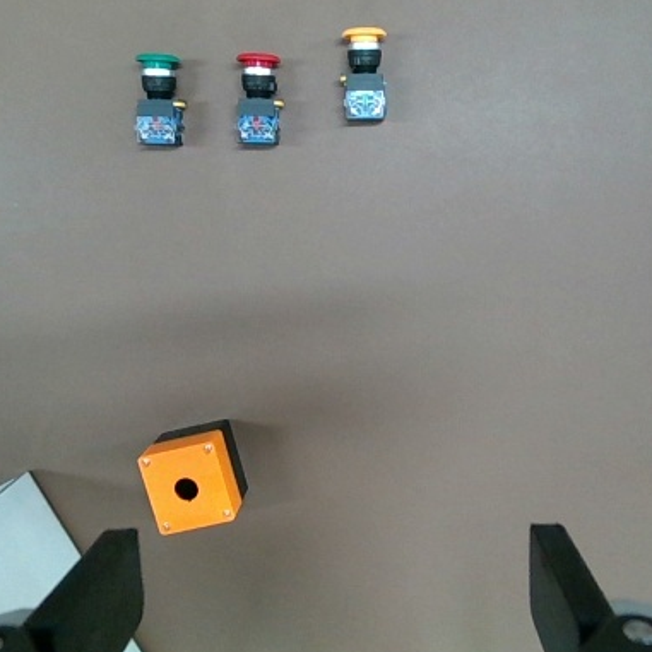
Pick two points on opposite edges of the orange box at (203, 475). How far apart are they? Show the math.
True size ≈ 8.5 cm
Endpoints: (146, 490), (239, 467)
Apparent size = √((239 - 146)² + (490 - 467)²) = 96 px
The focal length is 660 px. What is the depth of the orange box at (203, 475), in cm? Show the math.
Distance from the camera = focal length × true size / apparent size = 660 × 8.5 / 96 = 58.4 cm
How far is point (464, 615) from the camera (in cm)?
68.5
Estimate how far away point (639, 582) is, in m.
0.678
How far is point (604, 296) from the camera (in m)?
0.632
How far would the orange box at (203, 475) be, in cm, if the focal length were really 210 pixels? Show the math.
Distance from the camera = focal length × true size / apparent size = 210 × 8.5 / 96 = 18.6 cm
